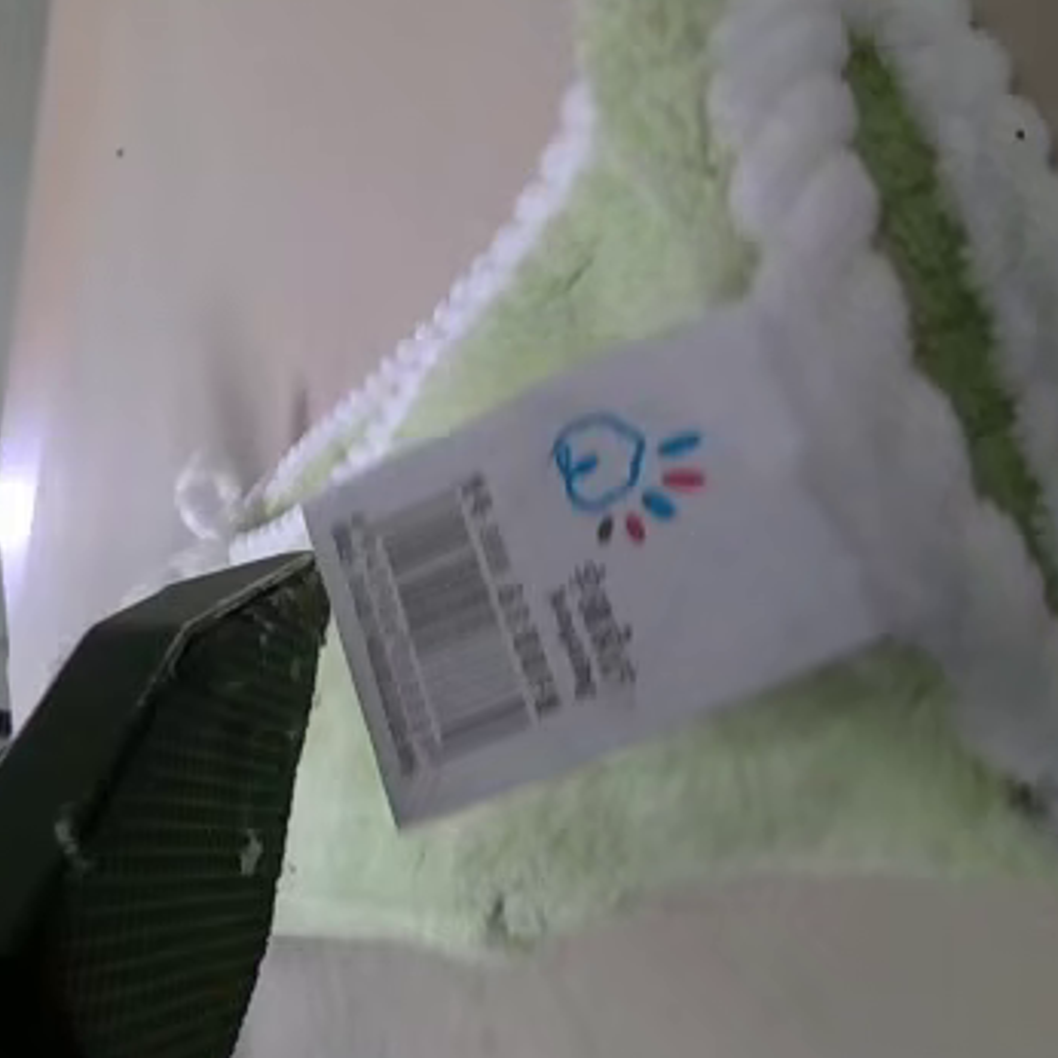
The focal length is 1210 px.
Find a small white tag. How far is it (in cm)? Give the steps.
Position in the image: (600, 564)
Opposite edges: (508, 406), (645, 736)
Size in pixels = √((645 − 508)² + (736 − 406)²) = 357 px
Physical size ≈ 2.7 cm
Depth = focal length × physical size / size in pixels = 1210 × 2.7 / 357 = 9.2 cm
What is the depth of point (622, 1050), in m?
0.157
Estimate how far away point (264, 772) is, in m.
0.085
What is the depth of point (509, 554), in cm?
8.9
